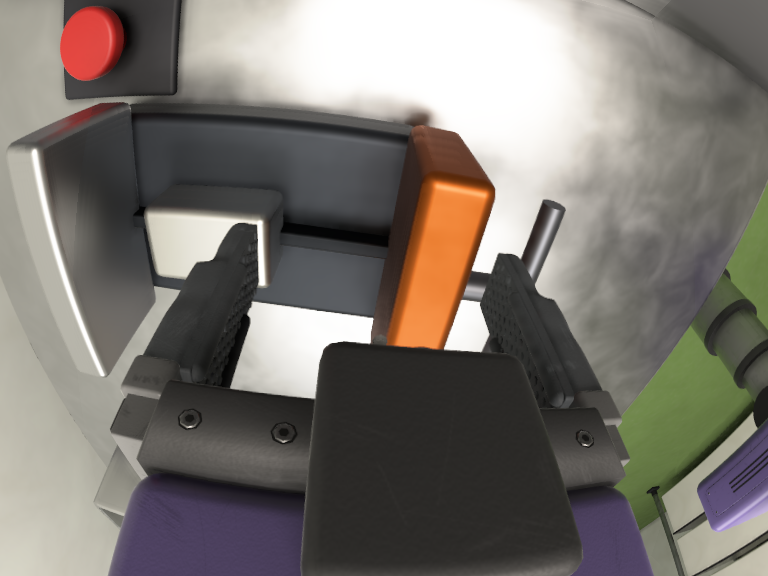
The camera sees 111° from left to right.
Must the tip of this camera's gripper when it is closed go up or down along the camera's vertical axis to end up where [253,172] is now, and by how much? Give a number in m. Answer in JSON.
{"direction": "up", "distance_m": 0.062}

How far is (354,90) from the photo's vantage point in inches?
9.38

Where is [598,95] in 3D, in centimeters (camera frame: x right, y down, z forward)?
(15.4, -13.8, 23.1)

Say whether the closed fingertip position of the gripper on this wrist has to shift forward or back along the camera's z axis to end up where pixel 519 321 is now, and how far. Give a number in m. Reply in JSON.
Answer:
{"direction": "back", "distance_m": 0.034}

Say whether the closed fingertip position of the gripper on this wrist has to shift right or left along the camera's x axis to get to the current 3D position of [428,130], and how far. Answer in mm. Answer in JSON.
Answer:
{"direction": "right", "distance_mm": 26}

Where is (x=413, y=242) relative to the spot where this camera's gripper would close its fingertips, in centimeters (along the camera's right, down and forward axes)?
(1.5, -0.9, -0.3)

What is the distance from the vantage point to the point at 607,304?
342mm

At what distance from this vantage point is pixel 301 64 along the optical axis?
227 mm

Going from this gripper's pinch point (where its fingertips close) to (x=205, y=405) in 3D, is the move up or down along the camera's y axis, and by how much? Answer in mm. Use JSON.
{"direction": "down", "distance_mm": 30}

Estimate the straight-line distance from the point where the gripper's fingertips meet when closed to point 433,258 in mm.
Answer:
23

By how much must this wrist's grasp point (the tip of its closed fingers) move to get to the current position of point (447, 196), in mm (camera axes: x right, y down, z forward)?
(26, -25, -17)

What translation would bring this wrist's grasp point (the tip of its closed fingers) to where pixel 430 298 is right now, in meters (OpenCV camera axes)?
(0.023, 0.013, 0.011)

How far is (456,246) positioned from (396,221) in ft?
0.221

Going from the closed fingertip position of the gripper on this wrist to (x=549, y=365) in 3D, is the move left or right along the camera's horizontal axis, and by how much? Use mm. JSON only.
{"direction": "right", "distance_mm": 50}

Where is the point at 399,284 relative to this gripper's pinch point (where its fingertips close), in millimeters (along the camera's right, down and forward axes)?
(10, 7, 11)

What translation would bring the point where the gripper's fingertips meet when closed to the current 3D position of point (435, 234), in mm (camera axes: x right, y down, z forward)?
(23, -12, -7)

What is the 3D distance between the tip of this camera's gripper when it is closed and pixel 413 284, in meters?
0.018

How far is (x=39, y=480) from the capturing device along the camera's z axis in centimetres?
68.2

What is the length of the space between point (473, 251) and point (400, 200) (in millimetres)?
67

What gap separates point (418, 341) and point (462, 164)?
83 millimetres
